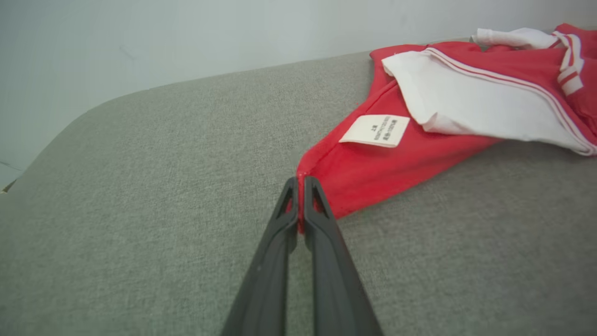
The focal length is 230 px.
* **the spot at (x=74, y=297) observed depth:** 4.8 inches
* **the spot at (x=74, y=124) range from camera:** 12.1 inches
* **farther from viewpoint the spot at (x=88, y=292) vs the spot at (x=295, y=96):** the spot at (x=295, y=96)
* **the spot at (x=387, y=64) depth value:** 8.6 inches
* **the spot at (x=492, y=132) camera depth:** 5.9 inches
* **Euclidean the spot at (x=492, y=132)–the spot at (x=88, y=292):** 10.9 inches
* **camera-to-spot at (x=119, y=243) distance:** 5.5 inches
